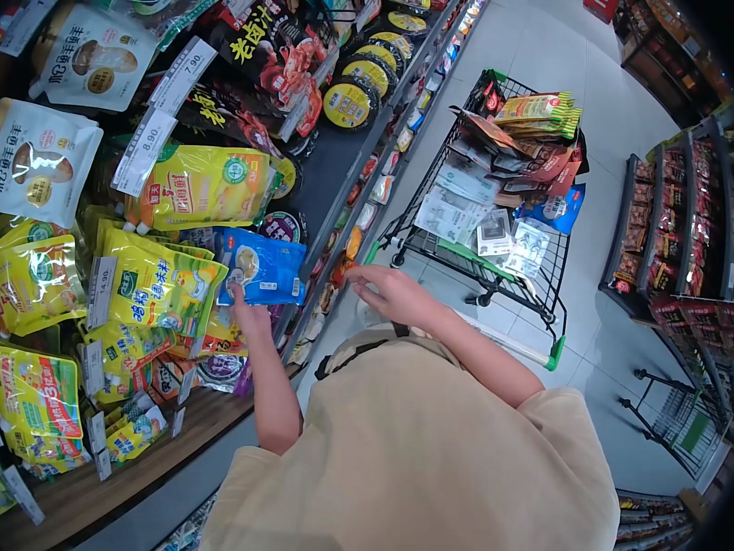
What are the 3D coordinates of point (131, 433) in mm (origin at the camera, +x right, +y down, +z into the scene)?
(-522, 358, 388)

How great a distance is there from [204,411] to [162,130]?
2.940 ft

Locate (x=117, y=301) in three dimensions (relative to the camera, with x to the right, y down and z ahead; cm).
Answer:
(-36.1, 3.5, 29.0)

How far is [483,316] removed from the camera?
1.484m

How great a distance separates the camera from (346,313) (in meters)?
1.590

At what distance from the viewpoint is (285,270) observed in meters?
0.639

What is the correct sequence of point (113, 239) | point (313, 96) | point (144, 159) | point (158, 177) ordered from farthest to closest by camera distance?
point (313, 96)
point (158, 177)
point (113, 239)
point (144, 159)

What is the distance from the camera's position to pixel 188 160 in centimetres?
32.7

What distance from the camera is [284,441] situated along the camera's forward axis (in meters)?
0.428

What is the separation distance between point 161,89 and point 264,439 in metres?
0.564

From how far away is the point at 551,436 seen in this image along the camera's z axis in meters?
0.228

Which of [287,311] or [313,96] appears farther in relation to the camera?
[287,311]

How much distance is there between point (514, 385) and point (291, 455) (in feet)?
1.100

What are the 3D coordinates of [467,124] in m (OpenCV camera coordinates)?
(0.306, -0.447, 0.713)

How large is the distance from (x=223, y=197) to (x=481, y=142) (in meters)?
0.743

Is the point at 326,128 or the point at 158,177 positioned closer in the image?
the point at 158,177

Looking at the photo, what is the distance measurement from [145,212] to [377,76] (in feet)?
2.632

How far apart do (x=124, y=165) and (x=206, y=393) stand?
3.071 ft

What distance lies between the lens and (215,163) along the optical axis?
0.354 meters

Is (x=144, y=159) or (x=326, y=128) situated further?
(x=326, y=128)

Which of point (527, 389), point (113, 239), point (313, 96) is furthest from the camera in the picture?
point (313, 96)

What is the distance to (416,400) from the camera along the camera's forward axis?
309 millimetres

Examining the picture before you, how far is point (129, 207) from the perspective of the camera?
303mm
